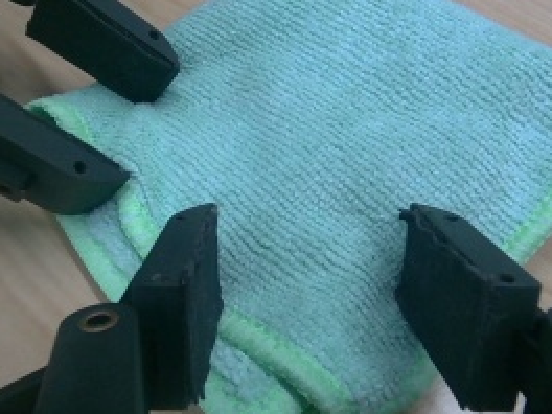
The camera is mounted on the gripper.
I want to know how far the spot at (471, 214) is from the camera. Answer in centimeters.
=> Seen from the camera, the spot at (471, 214) lies at a depth of 9.8 cm.
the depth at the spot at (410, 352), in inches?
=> The camera sees the spot at (410, 352) at a depth of 3.5 in.
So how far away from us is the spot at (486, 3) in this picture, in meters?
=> Measured from the camera, the spot at (486, 3) is 0.178 m away.
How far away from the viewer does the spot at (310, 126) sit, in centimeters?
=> The spot at (310, 126) is at a depth of 11.2 cm.
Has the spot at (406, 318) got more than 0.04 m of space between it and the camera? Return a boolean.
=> true
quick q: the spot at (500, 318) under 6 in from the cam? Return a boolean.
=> true
